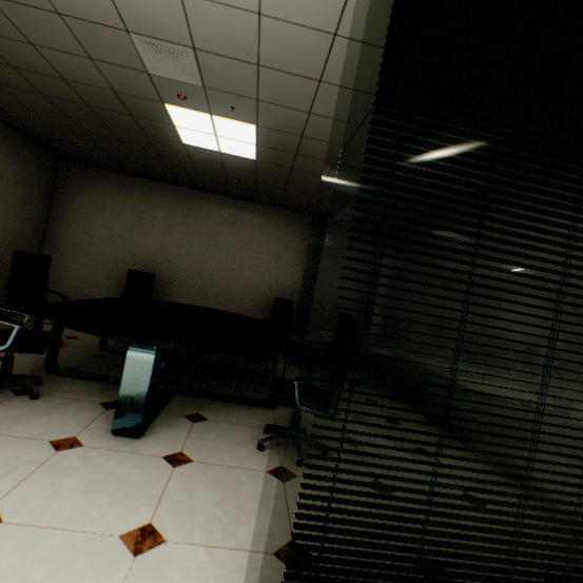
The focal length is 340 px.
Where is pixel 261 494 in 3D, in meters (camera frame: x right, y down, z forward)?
(-0.19, 1.29, 2.15)

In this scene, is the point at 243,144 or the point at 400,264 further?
the point at 400,264

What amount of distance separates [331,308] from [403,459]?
555 centimetres

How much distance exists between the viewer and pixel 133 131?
441 cm

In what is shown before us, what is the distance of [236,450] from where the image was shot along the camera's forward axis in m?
2.65

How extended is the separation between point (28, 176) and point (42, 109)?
2.13 m

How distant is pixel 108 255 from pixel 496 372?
678cm

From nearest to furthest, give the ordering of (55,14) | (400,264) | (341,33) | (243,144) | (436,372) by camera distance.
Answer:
(341,33), (55,14), (243,144), (436,372), (400,264)

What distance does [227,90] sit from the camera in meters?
3.05

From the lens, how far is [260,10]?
6.89 feet

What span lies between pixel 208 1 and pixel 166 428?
3084 mm

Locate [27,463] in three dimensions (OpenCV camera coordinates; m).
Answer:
(-1.57, 1.02, 2.00)

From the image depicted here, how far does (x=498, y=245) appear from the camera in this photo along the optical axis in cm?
385

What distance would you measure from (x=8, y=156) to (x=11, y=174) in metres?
0.28

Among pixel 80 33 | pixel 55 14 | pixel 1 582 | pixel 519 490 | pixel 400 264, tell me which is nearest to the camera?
pixel 1 582

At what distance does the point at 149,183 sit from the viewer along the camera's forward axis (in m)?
6.76

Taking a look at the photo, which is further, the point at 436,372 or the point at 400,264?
the point at 400,264

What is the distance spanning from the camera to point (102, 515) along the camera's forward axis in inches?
67.6

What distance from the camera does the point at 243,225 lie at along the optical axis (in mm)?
6982

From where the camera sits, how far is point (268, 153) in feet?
14.2

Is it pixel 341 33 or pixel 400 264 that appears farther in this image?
pixel 400 264

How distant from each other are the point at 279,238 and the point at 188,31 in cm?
476

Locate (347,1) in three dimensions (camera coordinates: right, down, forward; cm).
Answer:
(32, -167, 193)
